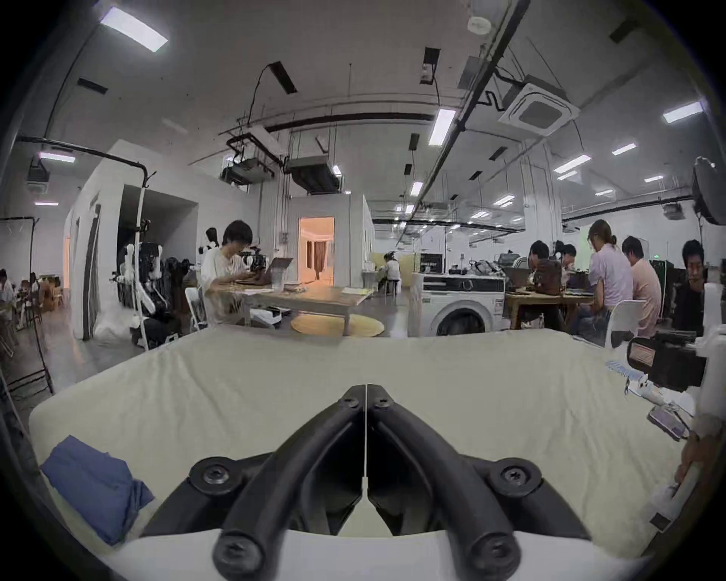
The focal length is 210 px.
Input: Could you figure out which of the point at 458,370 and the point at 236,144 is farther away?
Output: the point at 236,144
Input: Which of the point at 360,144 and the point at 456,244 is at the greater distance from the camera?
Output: the point at 456,244
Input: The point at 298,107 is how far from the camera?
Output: about 3.6m
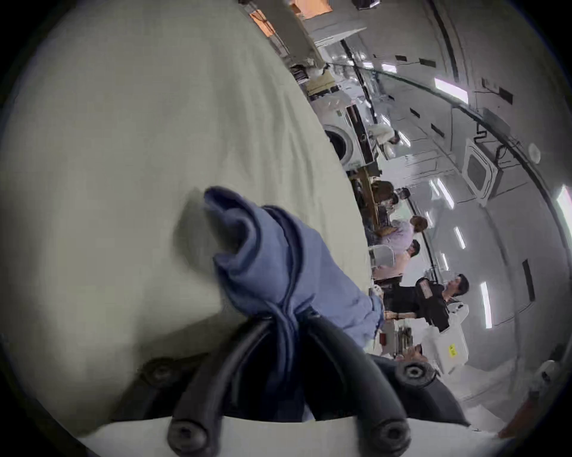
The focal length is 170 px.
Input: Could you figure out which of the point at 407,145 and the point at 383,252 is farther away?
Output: the point at 407,145
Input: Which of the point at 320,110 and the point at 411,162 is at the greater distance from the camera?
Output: the point at 411,162
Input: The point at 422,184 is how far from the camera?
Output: about 6.1m
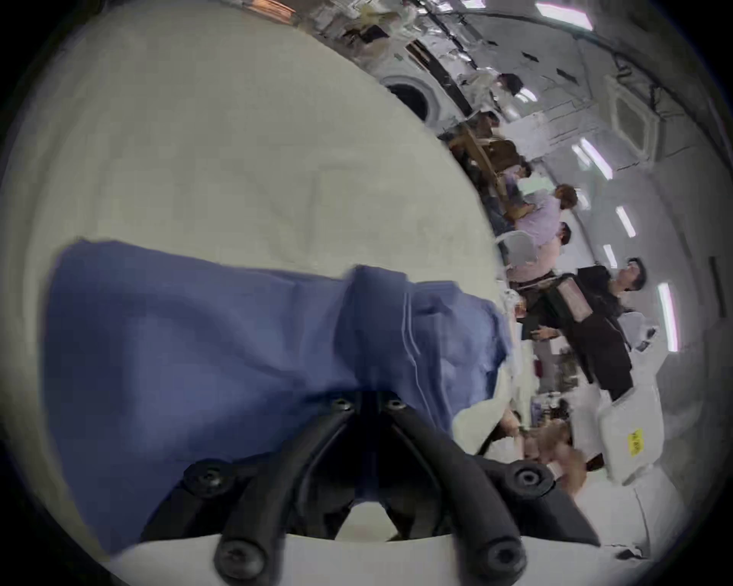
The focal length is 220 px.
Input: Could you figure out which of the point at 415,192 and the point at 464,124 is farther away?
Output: the point at 464,124
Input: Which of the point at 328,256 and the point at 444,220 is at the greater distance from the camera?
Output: the point at 444,220
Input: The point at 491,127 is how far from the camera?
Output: about 1.2m
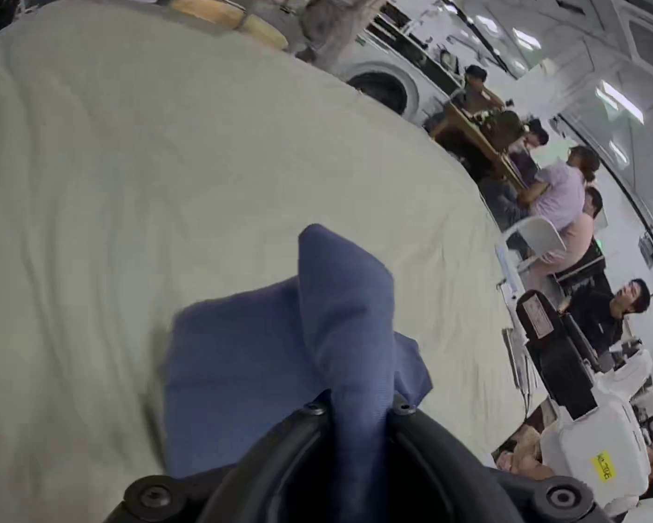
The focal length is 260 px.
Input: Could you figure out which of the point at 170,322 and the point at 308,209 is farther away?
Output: the point at 308,209
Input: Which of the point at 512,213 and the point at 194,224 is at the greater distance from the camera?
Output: the point at 512,213
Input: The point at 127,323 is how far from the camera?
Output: about 0.2m
